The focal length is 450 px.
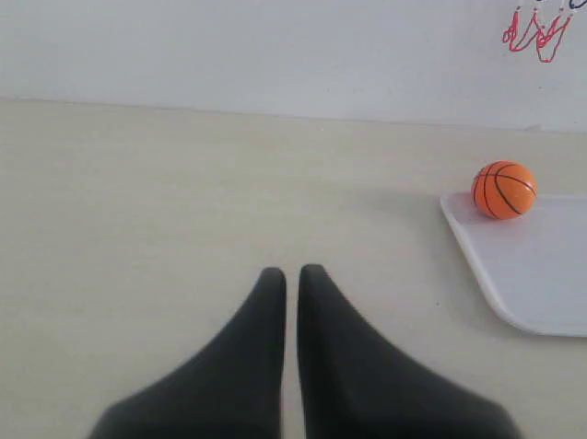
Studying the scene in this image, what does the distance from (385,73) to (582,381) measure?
0.445 meters

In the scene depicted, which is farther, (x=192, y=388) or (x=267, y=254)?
(x=267, y=254)

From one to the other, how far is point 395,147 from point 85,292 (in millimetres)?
420

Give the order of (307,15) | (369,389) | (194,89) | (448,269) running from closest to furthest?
(369,389) < (448,269) < (307,15) < (194,89)

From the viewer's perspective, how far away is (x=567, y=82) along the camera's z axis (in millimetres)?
627

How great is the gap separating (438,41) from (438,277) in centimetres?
35.4

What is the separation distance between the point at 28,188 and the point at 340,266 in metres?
0.342

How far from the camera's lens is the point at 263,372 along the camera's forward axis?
0.224ft

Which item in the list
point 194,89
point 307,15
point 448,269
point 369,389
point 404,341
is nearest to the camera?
point 369,389

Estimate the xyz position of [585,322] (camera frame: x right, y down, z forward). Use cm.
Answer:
(23.2, 8.2, 36.9)

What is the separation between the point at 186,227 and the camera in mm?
444

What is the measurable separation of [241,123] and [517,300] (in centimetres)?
42.5

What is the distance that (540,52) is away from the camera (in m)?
0.603

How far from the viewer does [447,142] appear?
0.632m

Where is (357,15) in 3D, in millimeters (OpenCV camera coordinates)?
(83, -266, 581)

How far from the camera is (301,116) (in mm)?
675

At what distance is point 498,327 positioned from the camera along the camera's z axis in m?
0.361

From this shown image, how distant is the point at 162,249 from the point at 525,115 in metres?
0.549

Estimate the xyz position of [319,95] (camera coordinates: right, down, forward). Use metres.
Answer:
(0.038, -0.181, 0.652)

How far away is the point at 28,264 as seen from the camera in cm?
39.1

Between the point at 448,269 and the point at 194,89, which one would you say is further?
the point at 194,89

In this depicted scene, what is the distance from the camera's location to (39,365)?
312 millimetres
